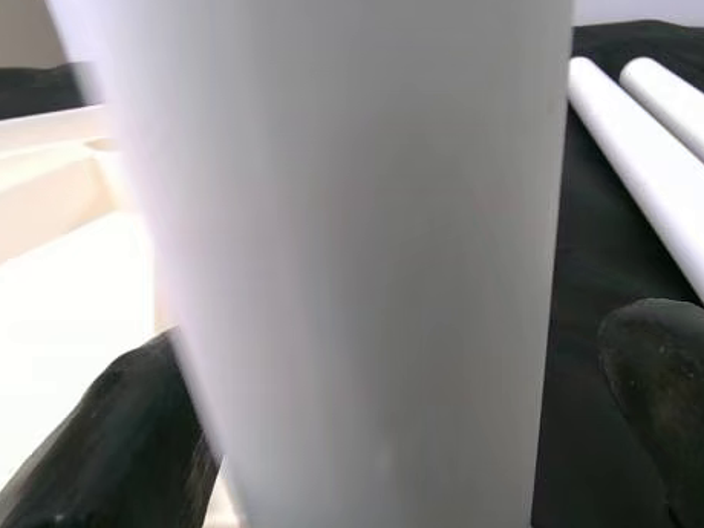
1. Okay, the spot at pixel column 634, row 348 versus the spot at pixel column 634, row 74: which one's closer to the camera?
the spot at pixel column 634, row 348
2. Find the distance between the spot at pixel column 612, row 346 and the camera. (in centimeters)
9.4 cm
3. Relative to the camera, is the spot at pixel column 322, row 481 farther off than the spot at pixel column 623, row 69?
no
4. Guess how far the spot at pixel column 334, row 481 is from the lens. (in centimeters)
6.1 cm
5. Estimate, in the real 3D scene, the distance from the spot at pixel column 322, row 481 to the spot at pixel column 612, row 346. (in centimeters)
5.5 cm
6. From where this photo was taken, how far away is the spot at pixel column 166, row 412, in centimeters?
7.0 cm
